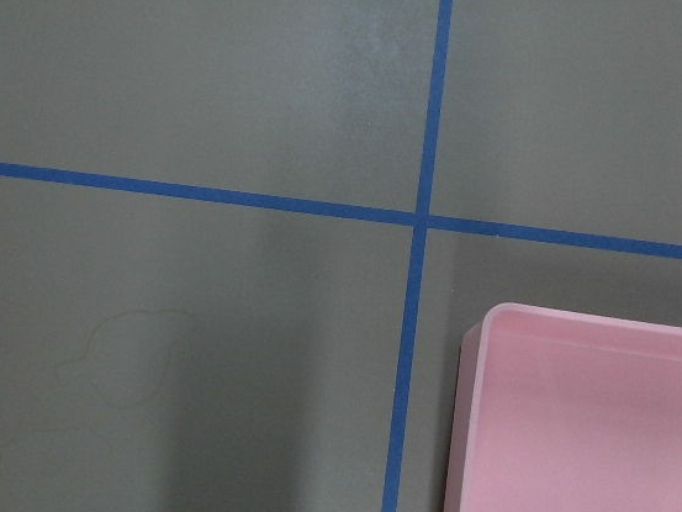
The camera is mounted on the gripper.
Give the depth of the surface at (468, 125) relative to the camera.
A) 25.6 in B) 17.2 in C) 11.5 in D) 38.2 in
B) 17.2 in

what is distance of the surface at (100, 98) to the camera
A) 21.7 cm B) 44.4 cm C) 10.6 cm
B) 44.4 cm

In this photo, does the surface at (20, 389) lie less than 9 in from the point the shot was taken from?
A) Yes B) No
B) No

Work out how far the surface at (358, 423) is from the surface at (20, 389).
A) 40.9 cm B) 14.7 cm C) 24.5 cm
C) 24.5 cm

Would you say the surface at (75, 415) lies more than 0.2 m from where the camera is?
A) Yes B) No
A) Yes

